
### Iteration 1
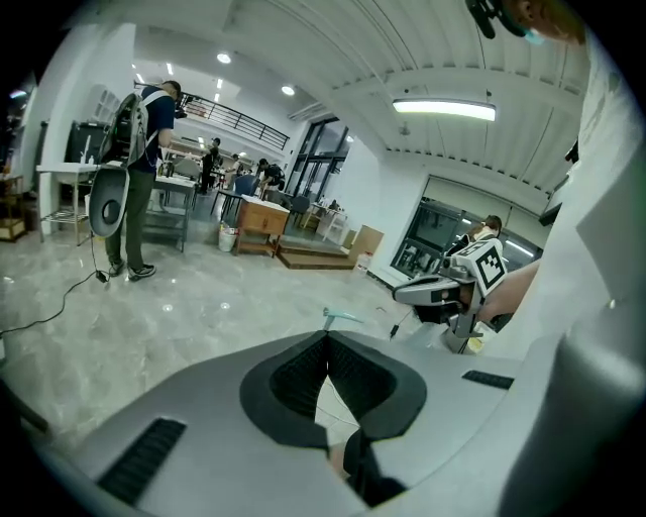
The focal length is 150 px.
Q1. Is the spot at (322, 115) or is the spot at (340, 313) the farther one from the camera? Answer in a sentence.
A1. The spot at (322, 115), it's more distant.

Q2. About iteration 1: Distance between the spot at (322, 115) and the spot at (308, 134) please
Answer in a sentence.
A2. It's about 104 cm.

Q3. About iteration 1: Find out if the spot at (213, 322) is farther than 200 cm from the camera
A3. no


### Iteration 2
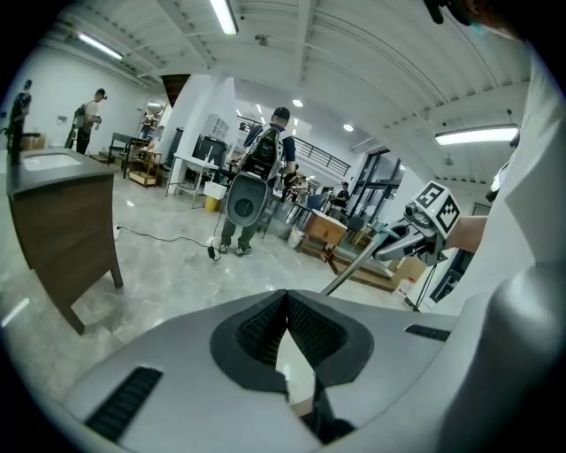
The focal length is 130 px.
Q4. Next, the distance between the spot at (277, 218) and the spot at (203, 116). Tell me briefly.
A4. Around 256 cm.

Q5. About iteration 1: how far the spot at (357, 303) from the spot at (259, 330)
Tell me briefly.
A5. Straight line: 138 cm.

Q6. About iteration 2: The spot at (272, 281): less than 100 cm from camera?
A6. no

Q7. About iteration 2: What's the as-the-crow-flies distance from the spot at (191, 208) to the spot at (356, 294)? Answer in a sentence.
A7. That's roughly 303 cm.

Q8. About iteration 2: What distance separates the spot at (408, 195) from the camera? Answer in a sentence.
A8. The depth is 314 cm.

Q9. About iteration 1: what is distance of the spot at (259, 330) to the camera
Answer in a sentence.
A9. It's about 103 cm away.

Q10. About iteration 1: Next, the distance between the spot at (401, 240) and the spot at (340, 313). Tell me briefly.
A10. 315 cm

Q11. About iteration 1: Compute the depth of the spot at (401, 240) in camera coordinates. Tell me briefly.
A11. Close to 310 cm.

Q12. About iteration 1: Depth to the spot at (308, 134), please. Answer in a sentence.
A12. The camera is 554 cm from the spot at (308, 134).

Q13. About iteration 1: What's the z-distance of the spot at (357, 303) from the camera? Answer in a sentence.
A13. That's 203 cm.

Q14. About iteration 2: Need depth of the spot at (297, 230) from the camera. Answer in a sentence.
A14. I'd estimate 241 cm.

